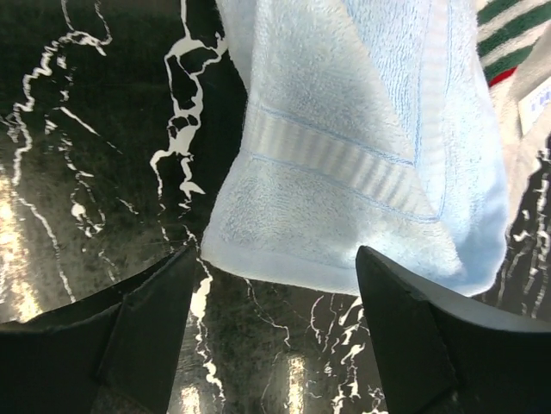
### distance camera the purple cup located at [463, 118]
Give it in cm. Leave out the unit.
no purple cup in view

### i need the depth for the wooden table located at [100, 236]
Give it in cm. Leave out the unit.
not in view

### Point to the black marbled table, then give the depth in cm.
[77, 172], 16.5 cm

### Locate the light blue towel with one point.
[344, 164]

